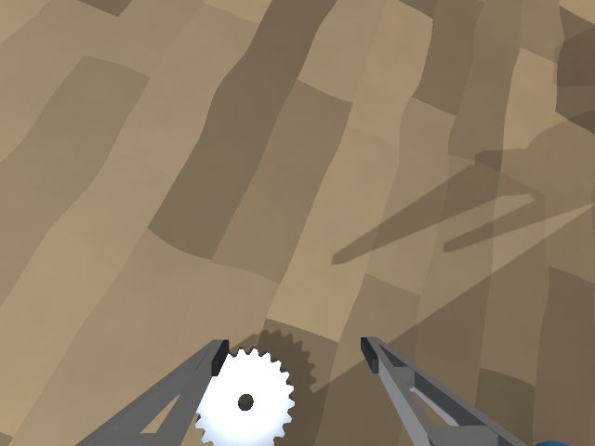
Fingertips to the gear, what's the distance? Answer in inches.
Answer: 2.6 in
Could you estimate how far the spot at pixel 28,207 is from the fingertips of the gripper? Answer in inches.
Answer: 7.2 in
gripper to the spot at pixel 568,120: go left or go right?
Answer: right
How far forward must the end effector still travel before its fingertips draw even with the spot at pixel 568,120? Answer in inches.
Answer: 6.7 in
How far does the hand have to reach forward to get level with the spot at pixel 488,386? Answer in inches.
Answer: 2.9 in
